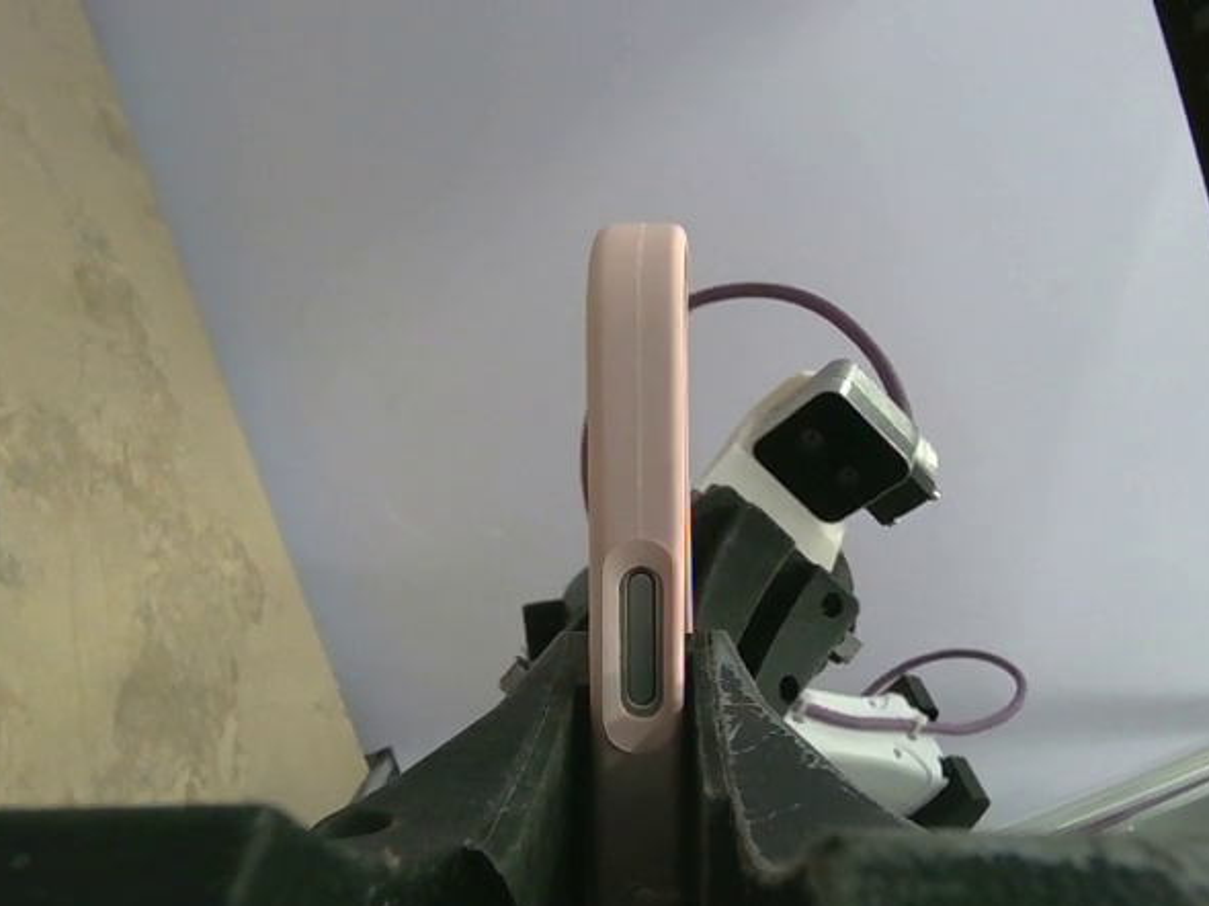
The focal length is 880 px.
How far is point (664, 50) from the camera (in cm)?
77.8
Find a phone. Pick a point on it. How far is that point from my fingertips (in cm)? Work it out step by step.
Where the fingertips would meet: at (646, 650), depth ≈ 14.8 cm
Phone: at (634, 306), depth ≈ 10.1 cm
Ahead = object depth - fingertip depth = 10.1 - 14.8 = -4.7 cm
Right of the fingertips ≈ 0.1 cm
Down from the fingertips ≈ -4.7 cm
Distance = sqrt(ahead^2 + right^2 + down^2) = sqrt((-4.7)^2 + 0.1^2 + (-4.7)^2) = 6.6 cm
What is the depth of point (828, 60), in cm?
79.2
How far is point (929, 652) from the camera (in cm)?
85.3
